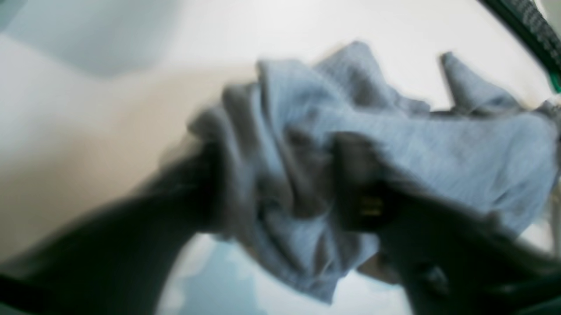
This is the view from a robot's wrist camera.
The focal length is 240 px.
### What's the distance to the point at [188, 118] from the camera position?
Roughly 17 centimeters.

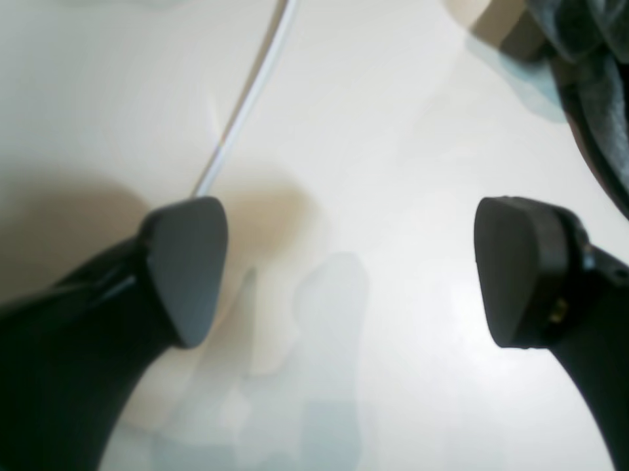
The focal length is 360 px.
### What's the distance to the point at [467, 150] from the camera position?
Roughly 18 centimeters.

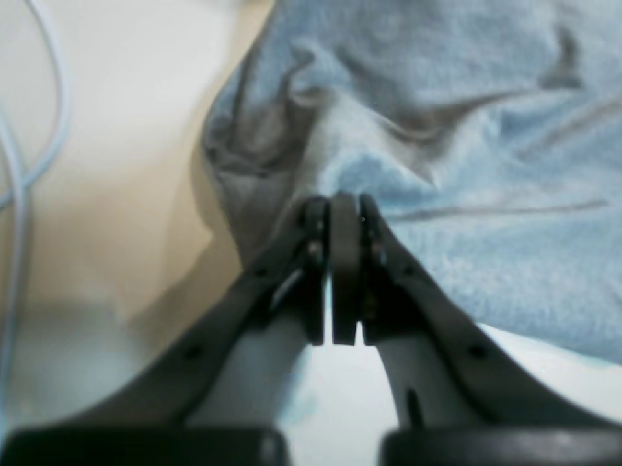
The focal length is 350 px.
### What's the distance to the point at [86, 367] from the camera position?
Roughly 18 centimeters.

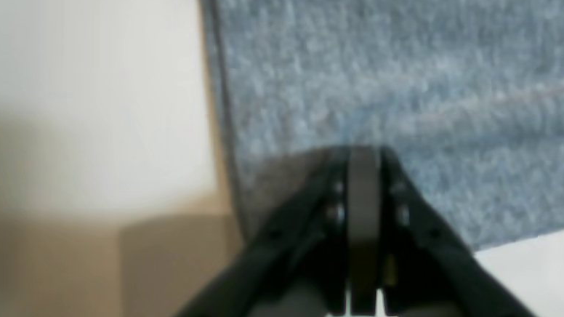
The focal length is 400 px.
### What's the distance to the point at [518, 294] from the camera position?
Roughly 11 centimeters.

